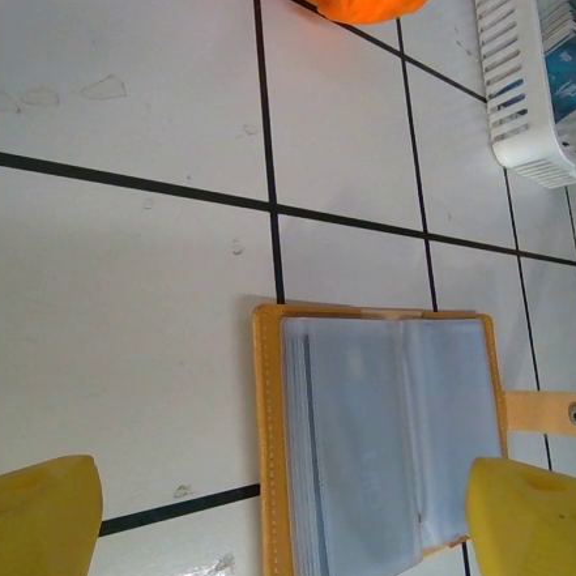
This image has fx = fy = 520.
Operator: Tell me: which way should the gripper move sideways to line up with the orange at (350,0), left or right?
Robot: right
Operator: As seen in this image, should the gripper go up or down to move toward the orange at (350,0)?
Robot: up
Operator: Looking at this image, would you say the wallet sits to the right of the gripper? Write 1 for yes and 0 for no.
Robot: 1
Operator: To get the orange at (350,0) onto the wallet, is the required image direction down or up?
Robot: down
